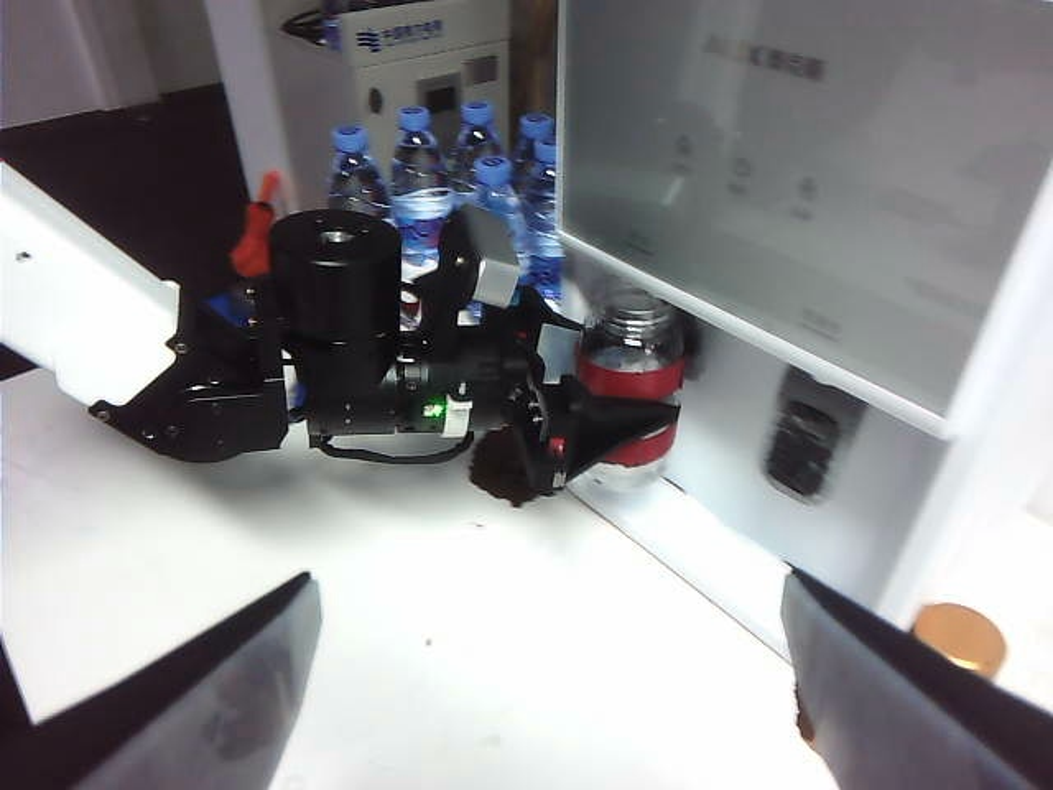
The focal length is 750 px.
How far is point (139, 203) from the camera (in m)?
2.830
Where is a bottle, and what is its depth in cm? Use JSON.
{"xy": [422, 201], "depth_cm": 82.7}
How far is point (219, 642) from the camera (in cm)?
8.5
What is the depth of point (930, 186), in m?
0.271
